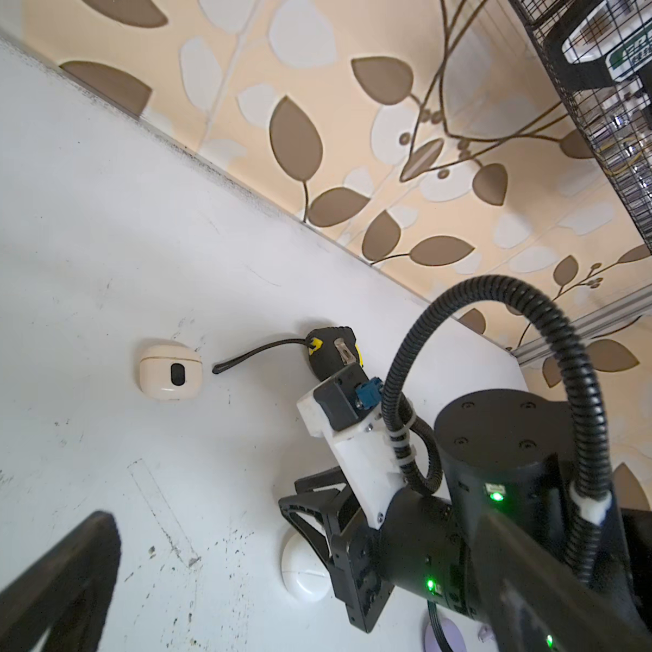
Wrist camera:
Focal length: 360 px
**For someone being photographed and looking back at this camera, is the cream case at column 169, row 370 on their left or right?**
right

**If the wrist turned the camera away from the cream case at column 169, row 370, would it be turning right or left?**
right

